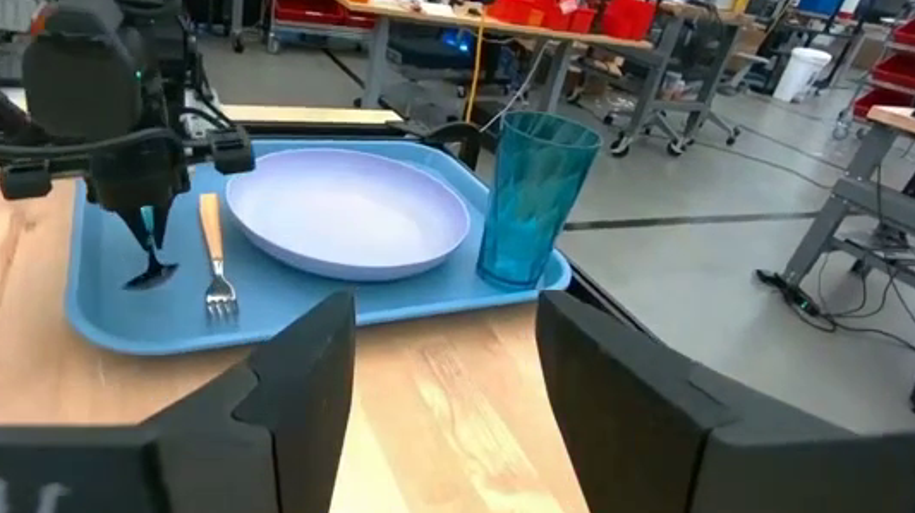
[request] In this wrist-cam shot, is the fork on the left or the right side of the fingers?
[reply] Left.
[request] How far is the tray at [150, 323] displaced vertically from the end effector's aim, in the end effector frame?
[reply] Down by 16.0 centimetres.
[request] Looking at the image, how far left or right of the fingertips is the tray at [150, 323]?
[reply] Left by 18.8 centimetres.
